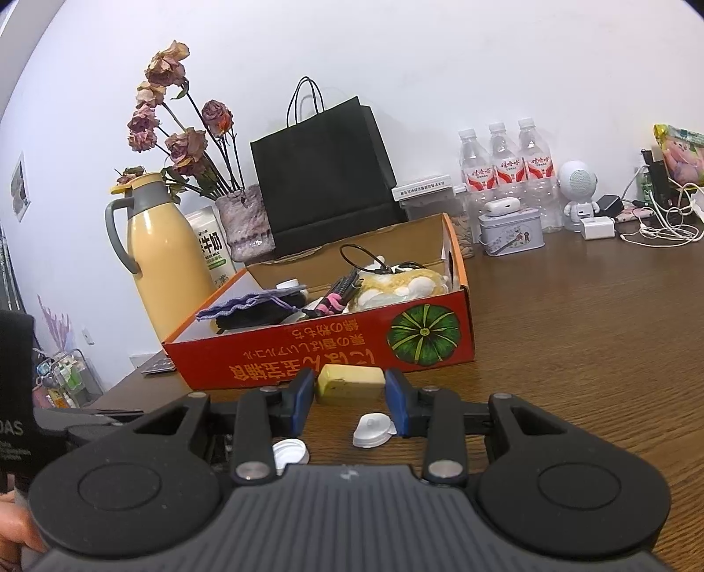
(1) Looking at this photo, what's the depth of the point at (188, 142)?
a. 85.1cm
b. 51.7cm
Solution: b
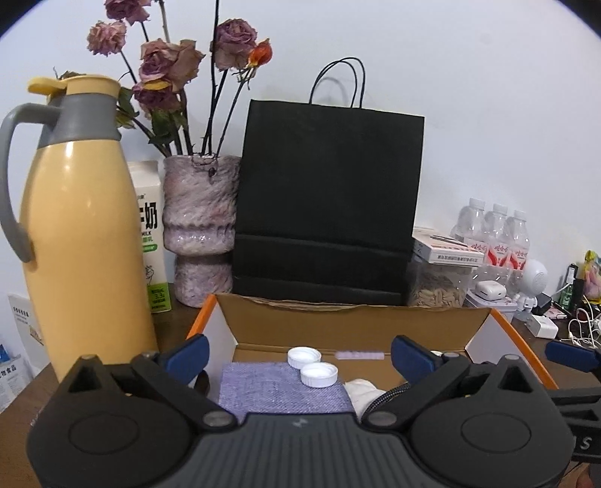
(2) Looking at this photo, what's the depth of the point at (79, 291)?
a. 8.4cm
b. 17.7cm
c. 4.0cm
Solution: b
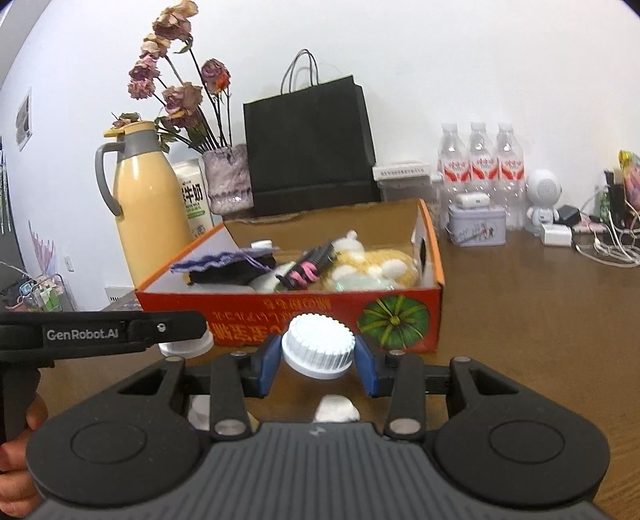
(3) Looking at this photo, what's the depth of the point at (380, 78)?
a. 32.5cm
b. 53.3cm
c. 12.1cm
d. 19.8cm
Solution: b
